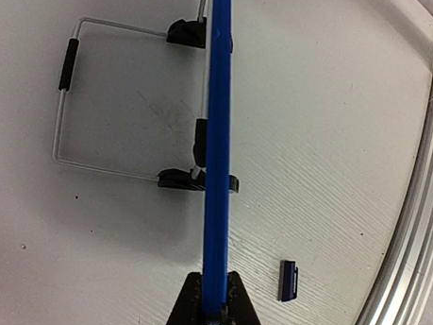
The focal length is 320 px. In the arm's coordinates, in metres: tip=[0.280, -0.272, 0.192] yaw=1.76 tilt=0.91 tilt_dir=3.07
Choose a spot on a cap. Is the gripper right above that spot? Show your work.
Cap: at (289, 281)
Where the gripper would land: (148, 262)
Error right in the image ~ 0.136 m
Error up in the image ~ -0.021 m
Image right, in the arm's axes = (cos(yaw), sin(yaw)) = (cos(1.76), sin(1.76)) = (-0.188, 0.982)
Image up, in the arm's axes = (-sin(yaw), cos(yaw)) = (-0.982, -0.188)
Move = error right * image right + error up * image up = 0.136 * (-0.188, 0.982) + (-0.021) * (-0.982, -0.188) = (-0.005, 0.138) m
Goal = tip + move = (0.280, -0.272) + (-0.005, 0.138) = (0.275, -0.134) m
Distance to move = sqrt((-0.005)**2 + 0.138**2) = 0.138 m
Lined up (within 0.02 m)? 0.138 >= 0.02, so no
